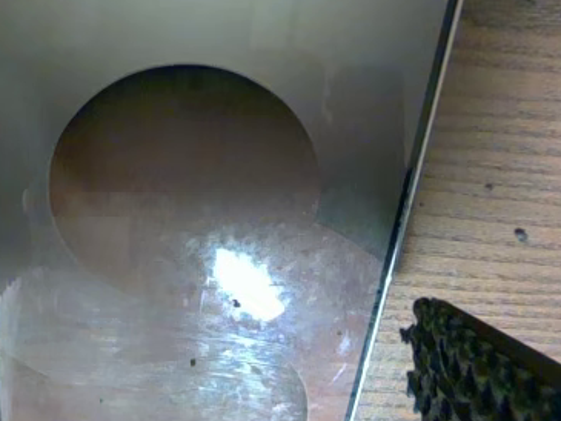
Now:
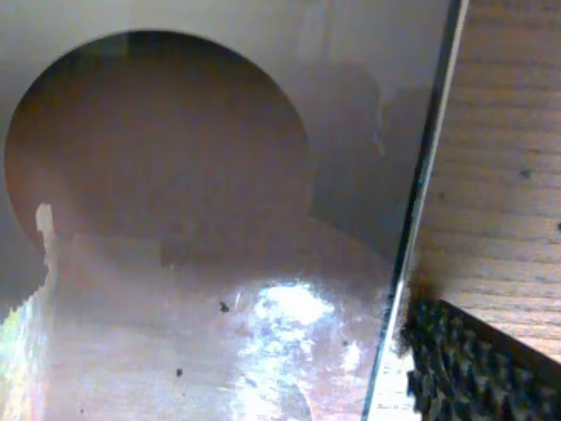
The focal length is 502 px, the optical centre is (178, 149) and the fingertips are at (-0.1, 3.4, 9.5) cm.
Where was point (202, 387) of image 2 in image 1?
[211, 375]
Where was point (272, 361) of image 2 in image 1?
[275, 350]
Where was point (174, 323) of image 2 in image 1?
[190, 317]
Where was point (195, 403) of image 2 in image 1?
[205, 389]
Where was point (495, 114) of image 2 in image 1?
[466, 137]
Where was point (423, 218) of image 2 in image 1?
[408, 225]
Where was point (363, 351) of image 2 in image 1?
[354, 339]
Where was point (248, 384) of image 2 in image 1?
[253, 371]
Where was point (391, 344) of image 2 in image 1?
[377, 334]
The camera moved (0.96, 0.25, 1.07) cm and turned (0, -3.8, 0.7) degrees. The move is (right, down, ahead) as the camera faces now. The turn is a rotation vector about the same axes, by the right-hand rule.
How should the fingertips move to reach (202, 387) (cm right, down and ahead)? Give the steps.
Same point in image 1: (211, 375)
Lens distortion: small
Without the rotation = (211, 375) rotated by (0, 3.8, -0.7) degrees = (247, 376)
Parallax in x = 247 - 202 = 45 px
Pixels from centre = 247 - 178 = 69 px
Depth = (focal length * move right - pixels from centre * move ahead) / parallax = (502 * 0.96 - 69 * 1.07) / 45 = (481.92 - 73.83) / 45 = 408.09 / 45 = 9.1 cm
Right of the camera = (x - centre x) * depth / focal length = (202 - 178) * 9.1 / 502 = 0.4 cm
Down from the camera = (y - centre y) * depth / focal length = (387 - 149) * 9.1 / 502 = 4.3 cm
Offset = (right, down, depth) - fingertips = (0.4, 4.3, 9.1) - (-0.1, 3.4, 9.5) = (0.5, 0.9, -0.4) cm
Between the fingers? yes
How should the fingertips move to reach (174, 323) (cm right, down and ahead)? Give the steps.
Same point in image 1: (190, 317)
Lens distortion: small
Without the rotation = (190, 317) rotated by (0, 3.8, -0.7) degrees = (225, 317)
Parallax in x = 225 - 174 = 51 px
Pixels from centre = 225 - 178 = 47 px
Depth = (focal length * move right - pixels from centre * move ahead) / parallax = (502 * 0.96 - 47 * 1.07) / 51 = (481.92 - 50.29) / 51 = 431.63 / 51 = 8.5 cm
Right of the camera = (x - centre x) * depth / focal length = (174 - 178) * 8.5 / 502 = -0.1 cm
Down from the camera = (y - centre y) * depth / focal length = (323 - 149) * 8.5 / 502 = 2.9 cm
Offset = (right, down, depth) - fingertips = (-0.1, 2.9, 8.5) - (-0.1, 3.4, 9.5) = (0.0, -0.5, -1.0) cm
Between the fingers? yes
